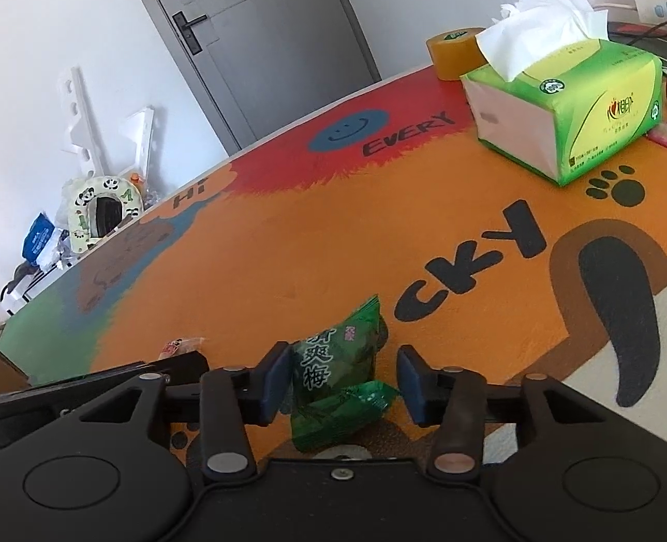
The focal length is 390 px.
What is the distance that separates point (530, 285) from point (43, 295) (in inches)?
25.06

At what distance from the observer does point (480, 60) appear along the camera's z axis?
0.383m

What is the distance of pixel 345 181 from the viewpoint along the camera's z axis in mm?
319

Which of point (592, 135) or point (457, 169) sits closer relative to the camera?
point (592, 135)

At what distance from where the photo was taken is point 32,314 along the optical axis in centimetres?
45.4

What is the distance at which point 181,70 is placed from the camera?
1532 mm

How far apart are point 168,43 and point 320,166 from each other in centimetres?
161.8

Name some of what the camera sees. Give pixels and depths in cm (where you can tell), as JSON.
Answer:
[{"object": "clear packet", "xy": [181, 346]}, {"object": "green plum snack packet", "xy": [339, 374], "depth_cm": 12.9}]

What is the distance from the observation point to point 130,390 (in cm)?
8.3

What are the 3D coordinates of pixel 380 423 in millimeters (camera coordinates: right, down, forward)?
(19, 64, 154)

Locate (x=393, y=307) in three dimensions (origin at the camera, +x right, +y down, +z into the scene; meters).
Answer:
(0.031, 0.019, 0.200)

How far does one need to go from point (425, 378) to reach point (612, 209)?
167mm

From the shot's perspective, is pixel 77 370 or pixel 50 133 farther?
pixel 50 133

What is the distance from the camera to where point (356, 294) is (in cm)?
21.8

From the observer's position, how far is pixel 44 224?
164.7 centimetres

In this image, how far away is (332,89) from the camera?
1.806 metres

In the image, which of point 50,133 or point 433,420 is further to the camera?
point 50,133

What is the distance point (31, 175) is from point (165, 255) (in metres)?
1.885
